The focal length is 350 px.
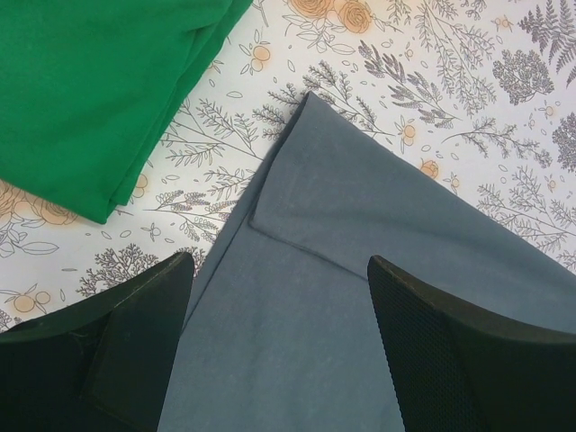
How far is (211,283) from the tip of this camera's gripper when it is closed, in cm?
11.8

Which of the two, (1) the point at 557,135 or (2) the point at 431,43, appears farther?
(1) the point at 557,135

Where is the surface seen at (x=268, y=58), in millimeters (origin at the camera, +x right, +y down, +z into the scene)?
(-9, -121, 266)

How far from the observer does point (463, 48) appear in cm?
31.5

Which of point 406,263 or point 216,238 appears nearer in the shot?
point 216,238

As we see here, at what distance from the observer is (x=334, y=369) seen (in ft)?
0.921

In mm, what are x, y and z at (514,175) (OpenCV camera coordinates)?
(222, -41, 332)

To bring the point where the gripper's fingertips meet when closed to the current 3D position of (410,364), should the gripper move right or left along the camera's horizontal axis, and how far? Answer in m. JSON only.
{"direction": "right", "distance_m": 0.038}

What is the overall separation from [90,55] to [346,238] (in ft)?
0.696

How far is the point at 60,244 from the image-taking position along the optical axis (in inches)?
9.01

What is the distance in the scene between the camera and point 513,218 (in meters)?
0.331

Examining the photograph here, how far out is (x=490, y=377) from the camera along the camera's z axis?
2.42 inches

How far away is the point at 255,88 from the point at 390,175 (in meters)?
0.125

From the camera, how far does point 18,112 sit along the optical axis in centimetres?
20.2

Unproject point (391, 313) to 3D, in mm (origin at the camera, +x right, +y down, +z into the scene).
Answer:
(37, 31, 116)

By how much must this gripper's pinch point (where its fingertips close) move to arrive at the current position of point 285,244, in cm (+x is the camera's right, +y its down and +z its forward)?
(0.5, 0.1, 11.8)

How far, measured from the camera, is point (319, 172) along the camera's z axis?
0.872 ft

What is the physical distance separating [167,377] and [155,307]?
3.1 cm

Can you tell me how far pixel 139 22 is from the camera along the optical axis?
21.6 cm

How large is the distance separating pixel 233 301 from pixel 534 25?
38.2 cm

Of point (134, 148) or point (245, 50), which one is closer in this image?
point (134, 148)

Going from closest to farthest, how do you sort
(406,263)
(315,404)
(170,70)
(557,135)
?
1. (170,70)
2. (315,404)
3. (406,263)
4. (557,135)

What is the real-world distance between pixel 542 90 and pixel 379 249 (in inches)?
9.31

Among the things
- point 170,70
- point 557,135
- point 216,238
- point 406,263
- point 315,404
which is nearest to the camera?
point 170,70

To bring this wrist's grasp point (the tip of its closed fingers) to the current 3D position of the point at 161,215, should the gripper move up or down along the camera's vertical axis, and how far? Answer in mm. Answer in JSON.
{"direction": "up", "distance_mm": 21}

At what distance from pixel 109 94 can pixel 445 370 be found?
22.2 cm

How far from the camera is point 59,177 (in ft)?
0.698
